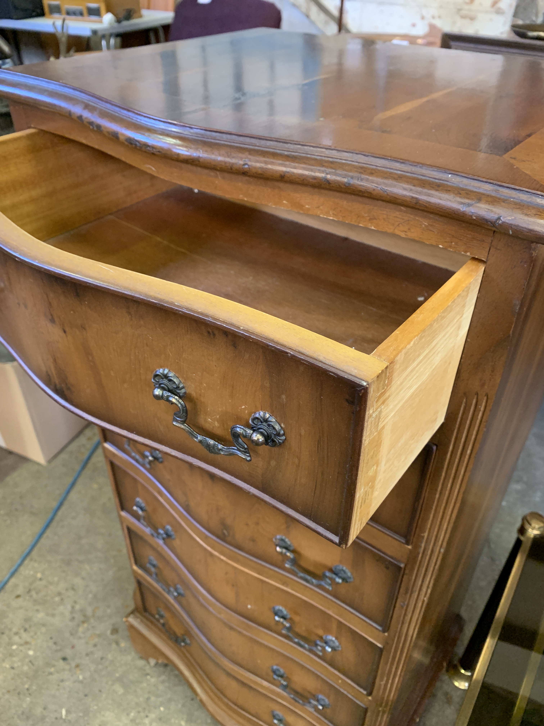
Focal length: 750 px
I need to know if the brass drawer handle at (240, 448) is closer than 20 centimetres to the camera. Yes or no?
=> no
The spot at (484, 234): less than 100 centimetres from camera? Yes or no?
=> yes
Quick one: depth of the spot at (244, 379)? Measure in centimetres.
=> It's about 50.7 centimetres away.
